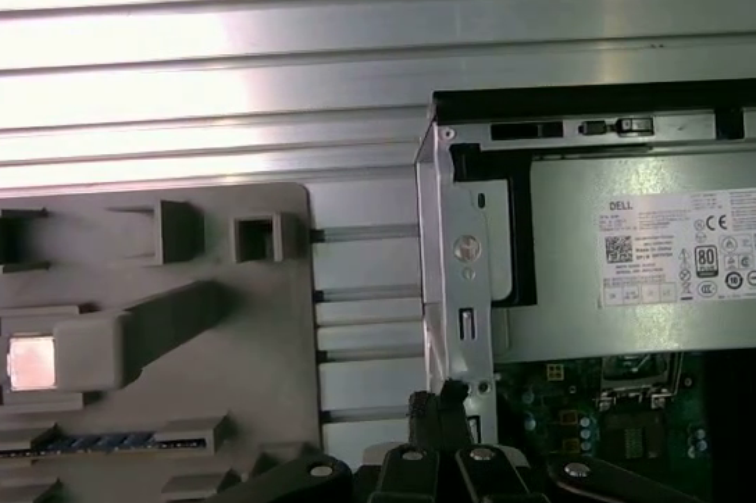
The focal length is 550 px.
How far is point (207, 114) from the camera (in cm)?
36.9
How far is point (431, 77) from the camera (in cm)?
37.1
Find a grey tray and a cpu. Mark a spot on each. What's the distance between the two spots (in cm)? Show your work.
Grey tray: at (271, 331), depth ≈ 35.9 cm
Cpu: at (29, 364), depth ≈ 34.1 cm
Gap in the image plane ≈ 14.9 cm
Depth gap = 35.9 − 34.1 = 1.8 cm
Straight-line distance = √(gap in the image plane² + depth gap²) = √(14.9² + 1.8²) = 15.0 cm
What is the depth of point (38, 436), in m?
0.337
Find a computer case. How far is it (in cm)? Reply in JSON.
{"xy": [446, 221], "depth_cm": 19.6}
